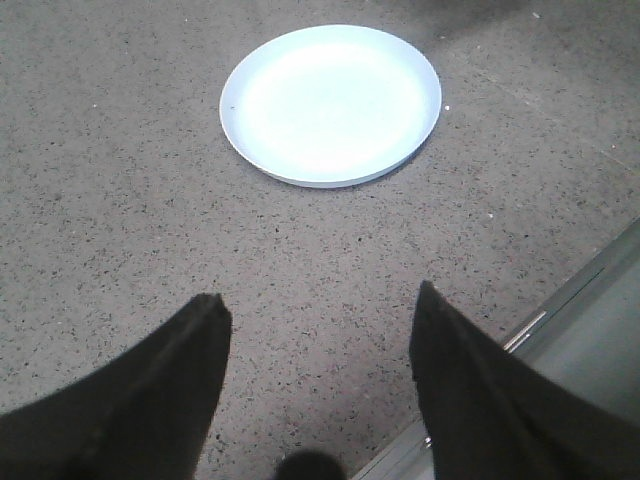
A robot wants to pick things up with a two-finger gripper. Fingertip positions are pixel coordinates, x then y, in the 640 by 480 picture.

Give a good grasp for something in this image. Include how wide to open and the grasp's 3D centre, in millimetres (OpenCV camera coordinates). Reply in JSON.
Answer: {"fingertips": [[325, 136], [371, 194]], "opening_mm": 71, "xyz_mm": [21, -42, 388]}

